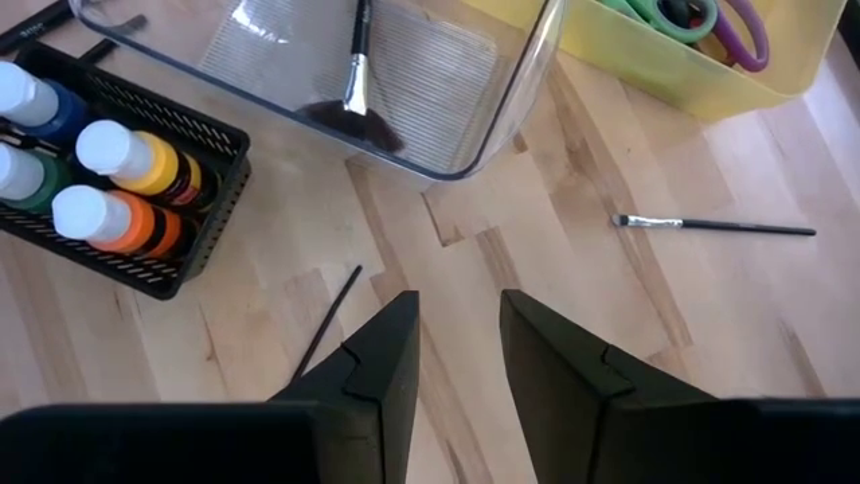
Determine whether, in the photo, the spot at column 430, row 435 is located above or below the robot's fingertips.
Below
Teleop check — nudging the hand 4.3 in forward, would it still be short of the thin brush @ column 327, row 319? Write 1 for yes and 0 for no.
1
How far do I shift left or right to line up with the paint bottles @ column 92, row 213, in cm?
Left by 17.7 cm
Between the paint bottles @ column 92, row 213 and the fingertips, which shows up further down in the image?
The fingertips
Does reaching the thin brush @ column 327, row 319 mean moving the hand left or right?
Left
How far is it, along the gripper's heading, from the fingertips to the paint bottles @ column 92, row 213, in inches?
Approx. 4.3 in
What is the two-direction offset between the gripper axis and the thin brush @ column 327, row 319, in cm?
Left by 8.3 cm, down by 10.5 cm
